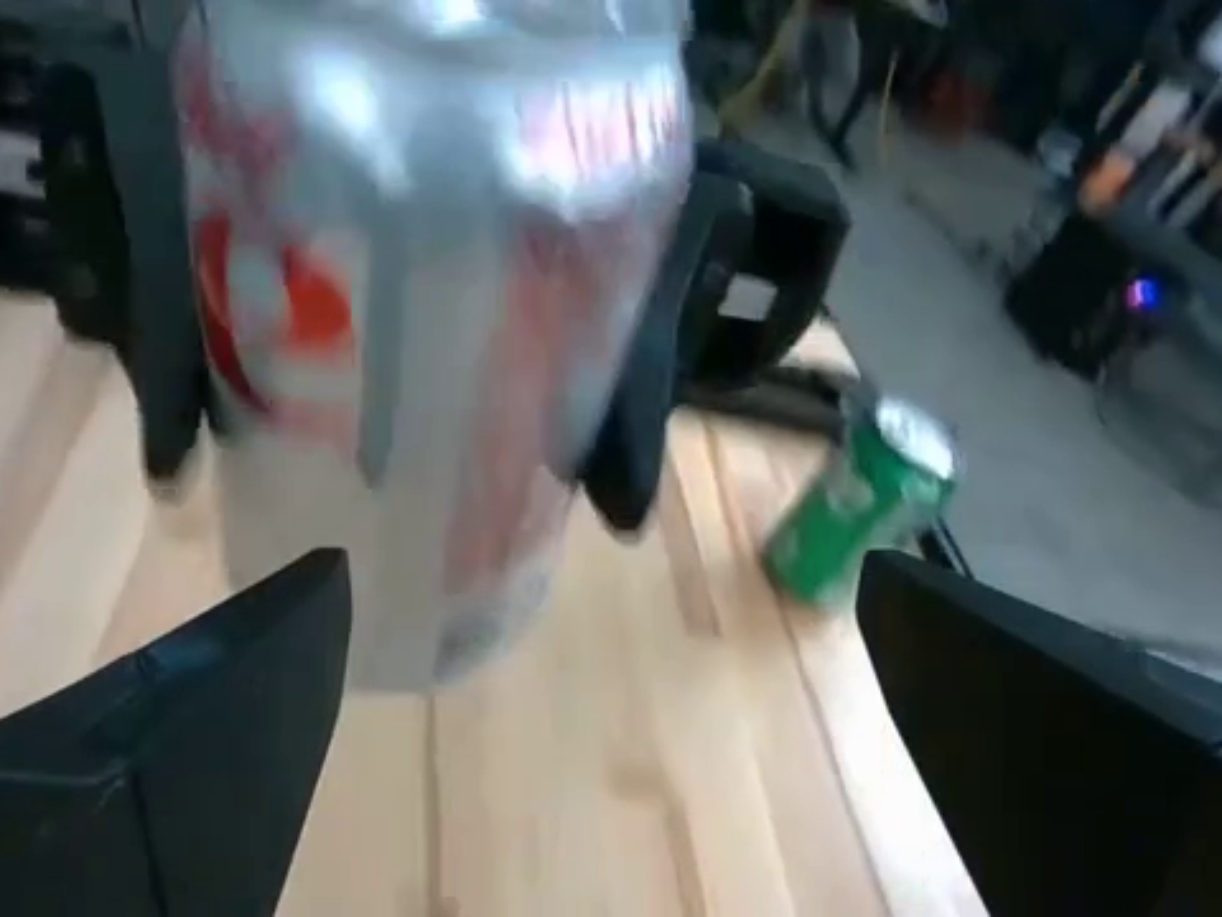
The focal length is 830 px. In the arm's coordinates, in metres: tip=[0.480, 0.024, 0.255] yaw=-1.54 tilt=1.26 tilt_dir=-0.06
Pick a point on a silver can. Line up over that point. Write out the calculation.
Silver can: pixel (439, 143)
Spot straight below the gripper: below the image
Gap right in the image ~ -0.037 m
Gap up in the image ~ 0.006 m
Image right, in the arm's axes = (cos(yaw), sin(yaw)) = (cos(-1.54), sin(-1.54)) = (0.031, -1.000)
Image up, in the arm's axes = (-sin(yaw), cos(yaw)) = (1.000, 0.031)
Move = gap right * image right + gap up * image up = -0.037 * (0.031, -1.000) + 0.006 * (1.000, 0.031) = (0.005, 0.037) m
Goal = tip + move = (0.480, 0.024) + (0.005, 0.037) = (0.485, 0.061) m
Distance to move = sqrt(0.005**2 + 0.037**2) = 0.037 m
Lined up before moving (within 0.02 m)? 0.037 >= 0.02, so no
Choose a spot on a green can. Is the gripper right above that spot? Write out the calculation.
Green can: pixel (874, 497)
Spot straight below the gripper: below the image
Gap right in the image ~ 0.219 m
Gap up in the image ~ 0.258 m
Image right, in the arm's axes = (cos(yaw), sin(yaw)) = (cos(-1.54), sin(-1.54)) = (0.031, -1.000)
Image up, in the arm's axes = (-sin(yaw), cos(yaw)) = (1.000, 0.031)
Move = gap right * image right + gap up * image up = 0.219 * (0.031, -1.000) + 0.258 * (1.000, 0.031) = (0.265, -0.211) m
Goal = tip + move = (0.480, 0.024) + (0.265, -0.211) = (0.745, -0.187) m
Distance to move = sqrt(0.265**2 + (-0.211)**2) = 0.339 m
Lined up (within 0.02 m)? 0.339 >= 0.02, so no
